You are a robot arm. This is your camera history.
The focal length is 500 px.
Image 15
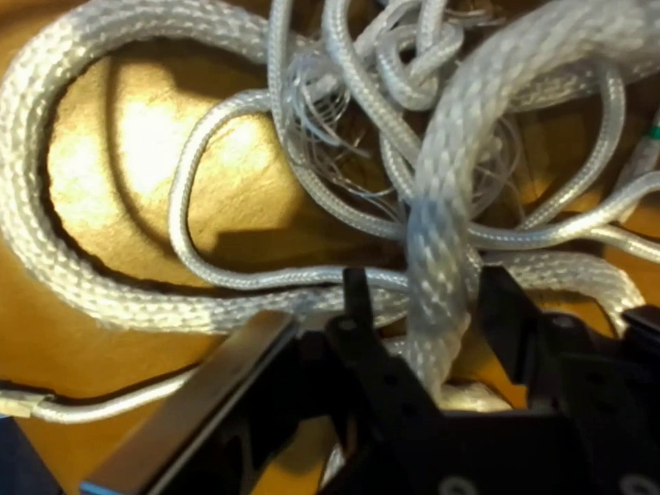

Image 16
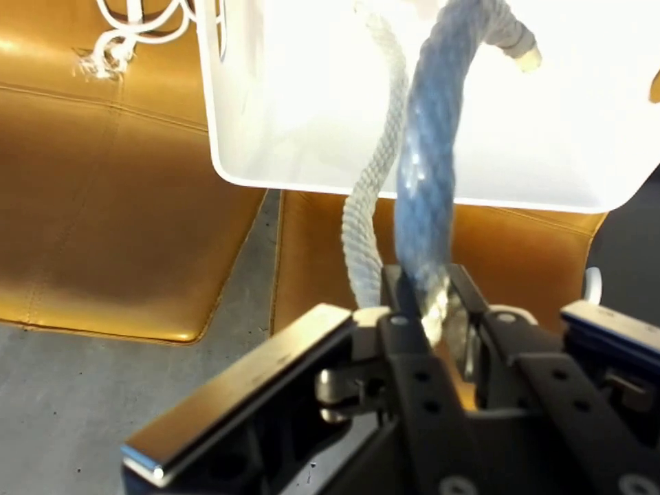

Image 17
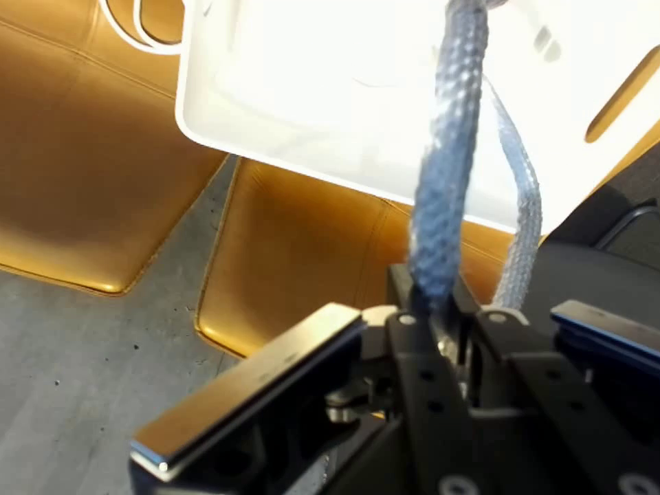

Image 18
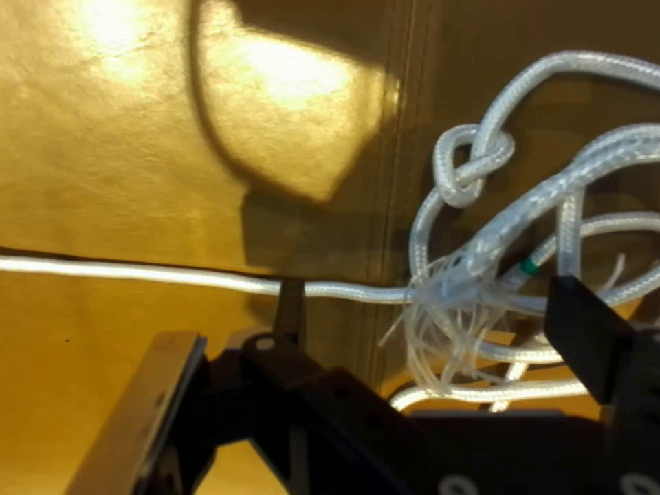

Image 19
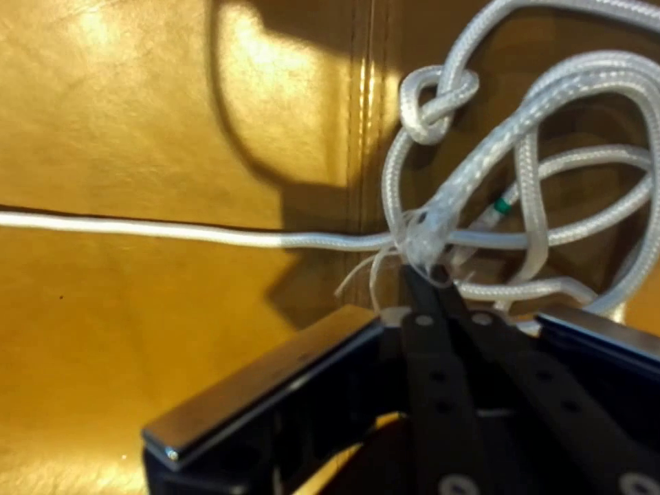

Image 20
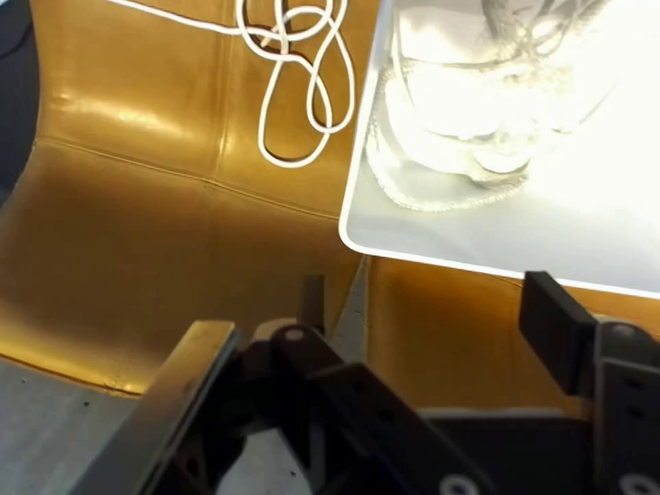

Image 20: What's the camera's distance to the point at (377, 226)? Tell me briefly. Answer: Estimated at 479 mm.
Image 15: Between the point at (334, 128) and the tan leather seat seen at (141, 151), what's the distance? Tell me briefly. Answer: Around 66 mm.
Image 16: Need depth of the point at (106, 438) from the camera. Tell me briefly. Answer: It's 549 mm away.
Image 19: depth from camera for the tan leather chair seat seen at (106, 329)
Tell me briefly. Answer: It's 231 mm away.
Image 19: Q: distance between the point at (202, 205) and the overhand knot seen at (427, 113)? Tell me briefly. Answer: I get 95 mm.
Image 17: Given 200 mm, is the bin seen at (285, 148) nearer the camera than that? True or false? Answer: false
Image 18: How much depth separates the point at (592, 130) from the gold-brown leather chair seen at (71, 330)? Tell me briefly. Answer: Looks like 53 mm.
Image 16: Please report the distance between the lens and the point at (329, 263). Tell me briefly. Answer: Roughly 574 mm from the viewpoint.
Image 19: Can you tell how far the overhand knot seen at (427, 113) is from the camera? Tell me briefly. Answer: I'd estimate 168 mm.
